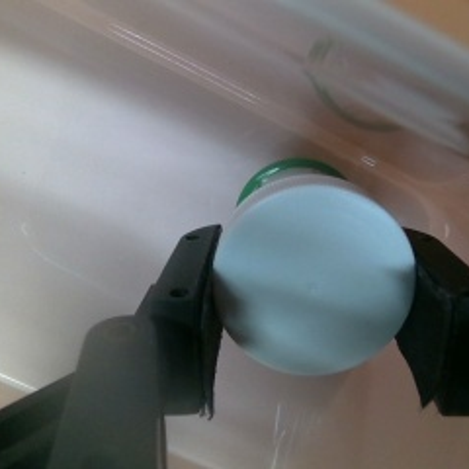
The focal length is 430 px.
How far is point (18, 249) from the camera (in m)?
0.163
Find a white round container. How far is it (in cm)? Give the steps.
Position in the image: (313, 323)
Edge pixels: (234, 214), (390, 341)
Size in the image = sqrt((390 - 234)^2 + (341 - 214)^2) = 201 px
Actual size ≈ 4.1 cm
Distance = focal length * actual size / size in the image = 430 * 4.1 / 201 = 8.8 cm
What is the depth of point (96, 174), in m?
0.155
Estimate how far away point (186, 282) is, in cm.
7.9
